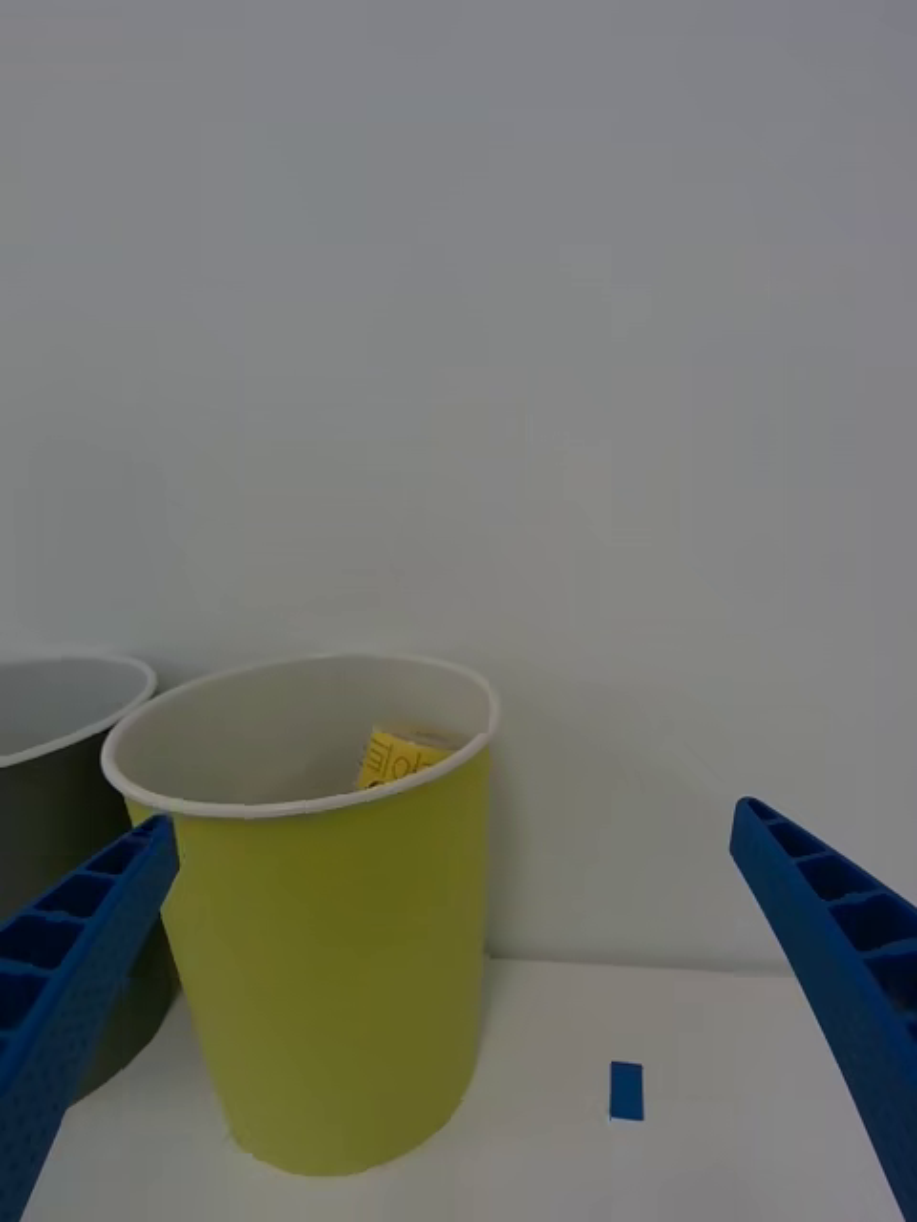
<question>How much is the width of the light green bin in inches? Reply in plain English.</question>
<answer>I'd estimate 6.5 inches.</answer>
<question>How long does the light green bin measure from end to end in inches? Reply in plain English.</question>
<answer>About 11.0 inches, I think.</answer>
